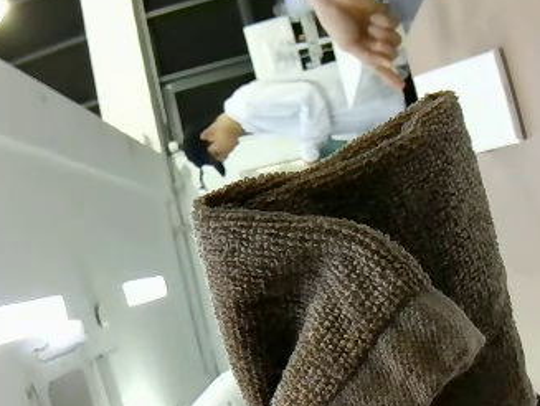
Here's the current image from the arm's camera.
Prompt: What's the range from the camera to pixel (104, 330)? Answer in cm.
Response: 381 centimetres.

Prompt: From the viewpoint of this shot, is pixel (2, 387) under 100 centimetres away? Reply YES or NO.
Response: NO.

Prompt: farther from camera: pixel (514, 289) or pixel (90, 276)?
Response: Pixel (90, 276).

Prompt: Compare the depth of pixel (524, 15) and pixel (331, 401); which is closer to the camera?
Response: Pixel (331, 401).

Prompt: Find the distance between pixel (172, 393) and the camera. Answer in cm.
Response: 470 centimetres.

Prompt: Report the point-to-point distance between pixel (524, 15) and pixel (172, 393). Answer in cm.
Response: 463 centimetres.

